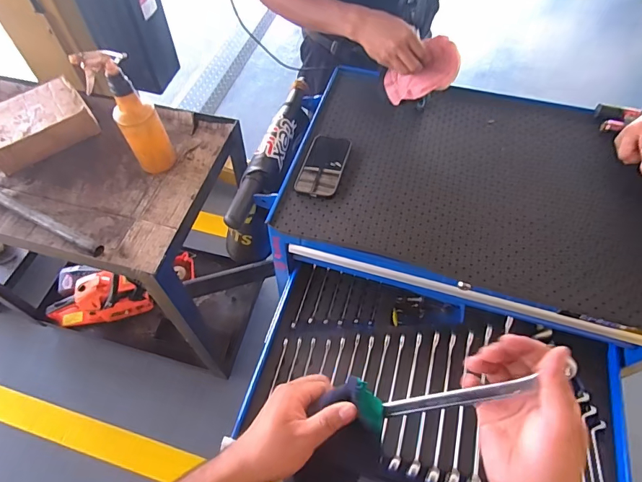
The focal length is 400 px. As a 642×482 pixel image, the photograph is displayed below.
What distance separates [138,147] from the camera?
87.8 centimetres

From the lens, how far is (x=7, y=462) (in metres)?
1.37

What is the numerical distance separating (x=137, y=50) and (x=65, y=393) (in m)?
1.27

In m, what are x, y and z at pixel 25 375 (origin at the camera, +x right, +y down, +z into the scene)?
(-1.124, 0.512, 1.478)

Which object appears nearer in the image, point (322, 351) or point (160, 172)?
point (322, 351)

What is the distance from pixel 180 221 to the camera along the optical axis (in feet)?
2.86

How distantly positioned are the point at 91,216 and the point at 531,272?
878 mm

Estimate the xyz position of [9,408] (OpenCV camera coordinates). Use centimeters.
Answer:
(-116.6, 62.7, 144.8)

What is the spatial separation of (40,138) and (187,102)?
1.49 meters

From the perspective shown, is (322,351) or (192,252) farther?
(192,252)

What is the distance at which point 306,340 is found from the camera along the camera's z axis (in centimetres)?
72.9

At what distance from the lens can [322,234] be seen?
658 millimetres

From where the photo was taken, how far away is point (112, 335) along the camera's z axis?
5.048 ft

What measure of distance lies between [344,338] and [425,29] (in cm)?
65.9

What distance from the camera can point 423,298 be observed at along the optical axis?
31.57 inches

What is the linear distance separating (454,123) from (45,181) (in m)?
0.95

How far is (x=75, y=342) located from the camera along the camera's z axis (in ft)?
5.01

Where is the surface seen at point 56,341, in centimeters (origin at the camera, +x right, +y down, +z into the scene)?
(-104.0, 39.6, 153.3)

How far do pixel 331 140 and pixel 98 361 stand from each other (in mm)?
1333

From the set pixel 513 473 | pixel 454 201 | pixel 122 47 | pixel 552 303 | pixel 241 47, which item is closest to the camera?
pixel 513 473

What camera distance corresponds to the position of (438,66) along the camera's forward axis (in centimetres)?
80.4

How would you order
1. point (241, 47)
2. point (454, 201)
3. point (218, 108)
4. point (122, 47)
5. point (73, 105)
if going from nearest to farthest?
point (454, 201)
point (73, 105)
point (122, 47)
point (218, 108)
point (241, 47)

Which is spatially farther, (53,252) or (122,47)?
(122,47)
